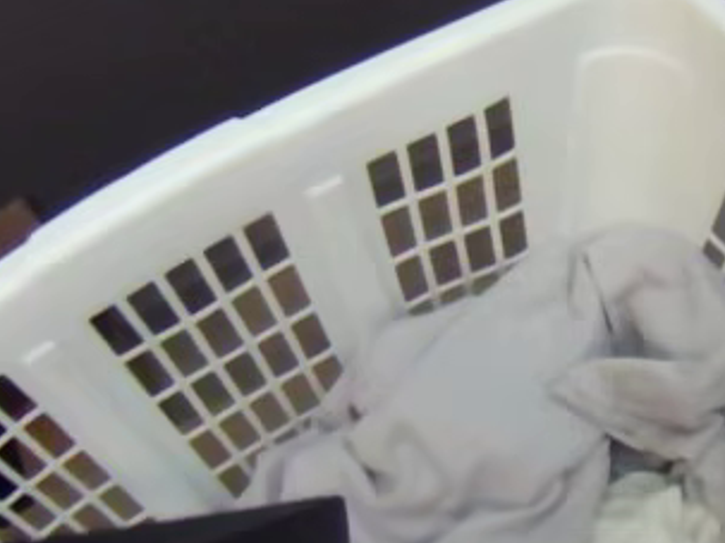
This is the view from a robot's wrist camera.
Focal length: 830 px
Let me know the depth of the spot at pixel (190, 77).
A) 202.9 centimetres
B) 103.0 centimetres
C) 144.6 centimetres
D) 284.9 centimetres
B)

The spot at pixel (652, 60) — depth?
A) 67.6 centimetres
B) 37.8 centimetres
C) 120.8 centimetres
B)

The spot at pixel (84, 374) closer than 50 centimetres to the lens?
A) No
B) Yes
B)

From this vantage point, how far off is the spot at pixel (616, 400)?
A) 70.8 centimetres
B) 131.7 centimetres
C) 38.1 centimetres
C)

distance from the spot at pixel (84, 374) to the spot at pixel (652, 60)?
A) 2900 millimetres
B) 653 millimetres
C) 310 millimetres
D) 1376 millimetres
C)

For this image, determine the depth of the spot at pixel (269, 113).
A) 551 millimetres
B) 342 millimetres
B)

